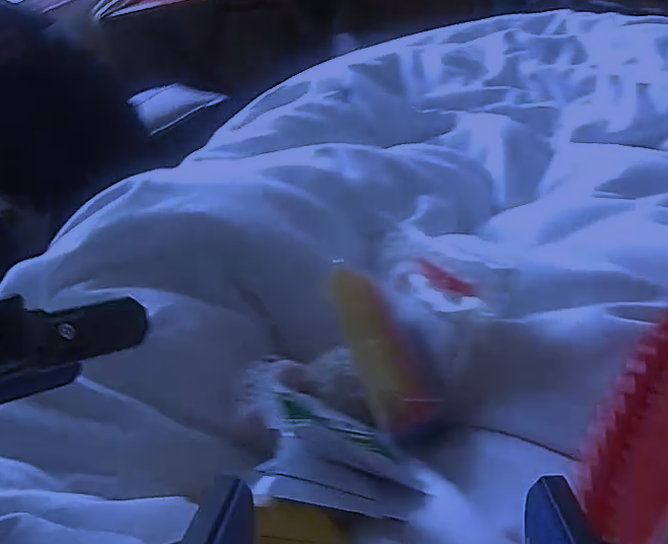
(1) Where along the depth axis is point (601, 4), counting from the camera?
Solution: 69.3 inches
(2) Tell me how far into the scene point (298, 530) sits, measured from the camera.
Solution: 9.7 inches
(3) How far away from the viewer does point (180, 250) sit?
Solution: 16.5 inches
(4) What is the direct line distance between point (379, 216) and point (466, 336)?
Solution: 9.8 inches
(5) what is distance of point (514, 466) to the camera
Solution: 10.7 inches
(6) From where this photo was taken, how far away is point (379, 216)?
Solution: 21.3 inches
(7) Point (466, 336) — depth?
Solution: 12.1 inches
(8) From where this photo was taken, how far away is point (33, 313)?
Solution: 6.6 inches
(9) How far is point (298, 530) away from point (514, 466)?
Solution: 4.1 inches
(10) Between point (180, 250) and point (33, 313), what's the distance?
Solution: 10.0 inches
